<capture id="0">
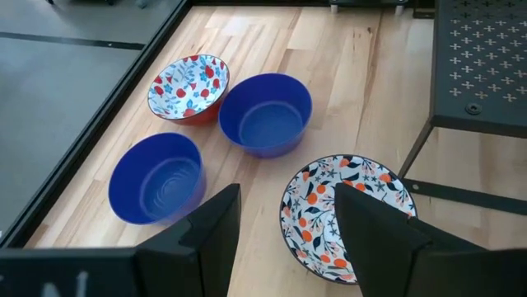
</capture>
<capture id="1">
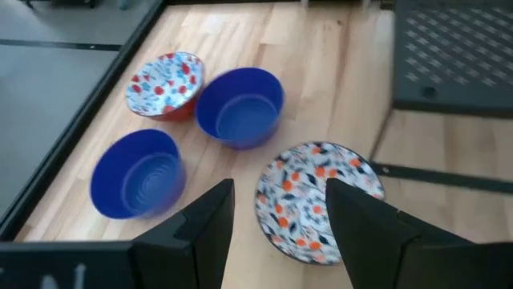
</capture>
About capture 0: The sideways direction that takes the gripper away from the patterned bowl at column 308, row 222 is left.
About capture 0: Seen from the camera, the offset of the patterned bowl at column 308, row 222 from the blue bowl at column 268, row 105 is 4 cm right, 14 cm down and 11 cm back.
